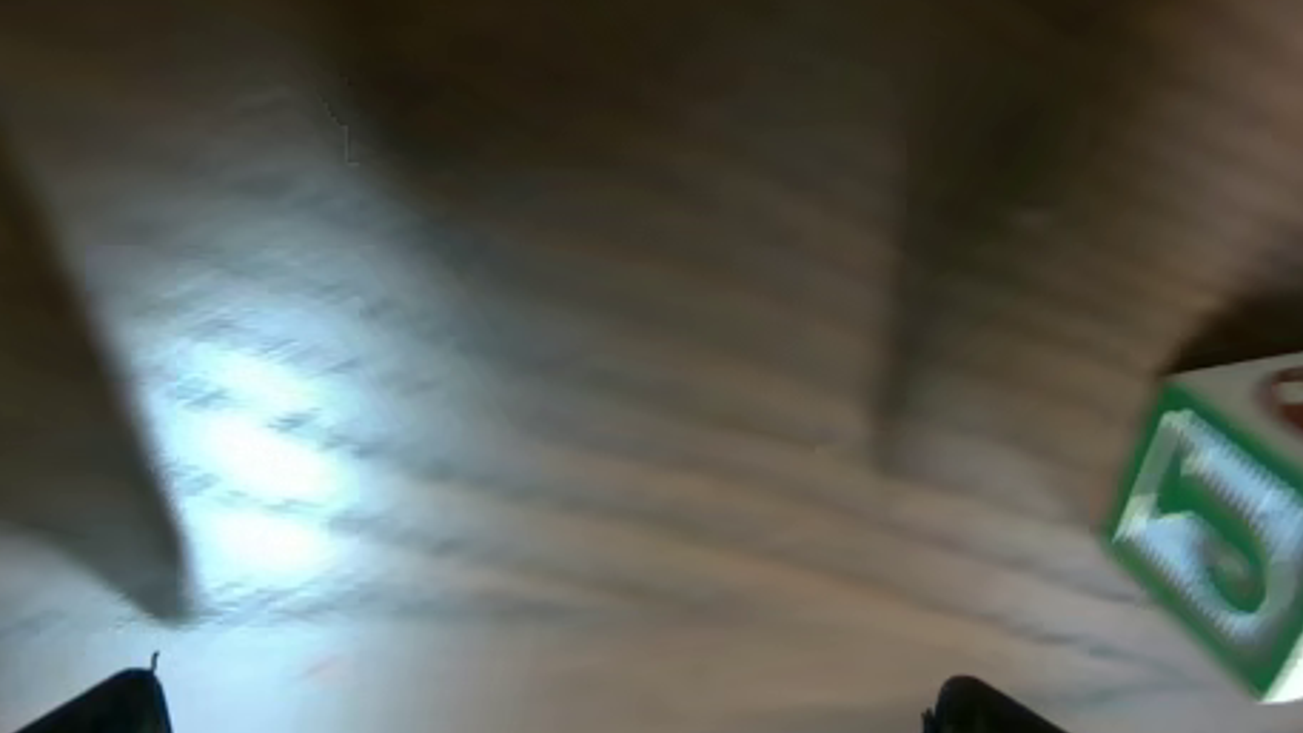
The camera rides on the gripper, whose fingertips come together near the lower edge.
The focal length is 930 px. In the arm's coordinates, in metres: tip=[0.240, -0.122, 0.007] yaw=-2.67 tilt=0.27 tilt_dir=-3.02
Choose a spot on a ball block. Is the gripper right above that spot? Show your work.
Ball block: pixel (1278, 523)
Spot straight below the gripper: (501, 590)
Gap right in the picture ≈ 0.083 m
Gap up in the picture ≈ 0.014 m
Picture right, in the arm's axes = (cos(yaw), sin(yaw)) = (cos(-2.67), sin(-2.67)) = (-0.891, -0.454)
Picture up, in the arm's axes = (-sin(yaw), cos(yaw)) = (0.454, -0.891)
Move = gap right × picture right + gap up × picture up = 0.083 × (-0.891, -0.454) + 0.014 × (0.454, -0.891) = (-0.068, -0.050) m
Goal = tip + move = (0.240, -0.122) + (-0.068, -0.050) = (0.172, -0.172) m
Length of the move = √((-0.068)² + (-0.050)²) = 0.084 m
Lined up (within 0.02 m)? 0.084 ≥ 0.02, so no
